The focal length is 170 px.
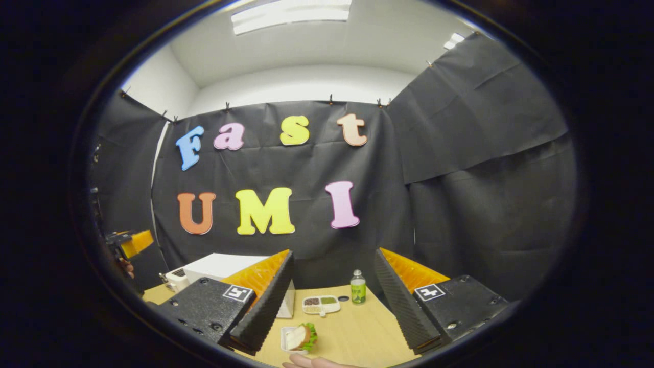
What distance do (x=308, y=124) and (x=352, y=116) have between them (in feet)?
1.063

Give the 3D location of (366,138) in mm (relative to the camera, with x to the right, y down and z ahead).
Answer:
(251, -368, 1020)

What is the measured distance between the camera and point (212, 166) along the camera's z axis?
34.46 inches

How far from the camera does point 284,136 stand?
0.977 m

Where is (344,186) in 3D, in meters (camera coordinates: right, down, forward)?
(0.092, -0.006, 0.948)

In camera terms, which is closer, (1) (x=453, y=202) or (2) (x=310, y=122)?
(1) (x=453, y=202)

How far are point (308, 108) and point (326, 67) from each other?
1172 mm

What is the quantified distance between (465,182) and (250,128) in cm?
130.7

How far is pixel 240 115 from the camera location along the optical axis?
3.169ft

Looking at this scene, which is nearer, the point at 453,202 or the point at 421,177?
the point at 453,202

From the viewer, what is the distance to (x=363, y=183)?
37.20 inches

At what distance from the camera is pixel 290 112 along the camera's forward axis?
3.320ft

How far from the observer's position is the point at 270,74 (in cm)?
140.0

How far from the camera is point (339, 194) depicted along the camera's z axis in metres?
0.938

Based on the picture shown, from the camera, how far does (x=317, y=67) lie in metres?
1.507

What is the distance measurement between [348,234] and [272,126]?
92.1cm

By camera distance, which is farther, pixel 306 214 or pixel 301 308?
pixel 306 214

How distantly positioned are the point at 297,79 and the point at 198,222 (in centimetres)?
178.9

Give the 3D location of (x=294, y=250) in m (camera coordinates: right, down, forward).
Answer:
(-0.200, 0.412, 0.863)

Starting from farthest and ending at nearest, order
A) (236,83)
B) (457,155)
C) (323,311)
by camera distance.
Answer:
(236,83)
(457,155)
(323,311)

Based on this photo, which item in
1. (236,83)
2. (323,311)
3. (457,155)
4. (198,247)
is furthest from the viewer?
(236,83)

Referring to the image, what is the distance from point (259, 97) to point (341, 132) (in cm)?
89.3

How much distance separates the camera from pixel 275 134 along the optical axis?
976 millimetres
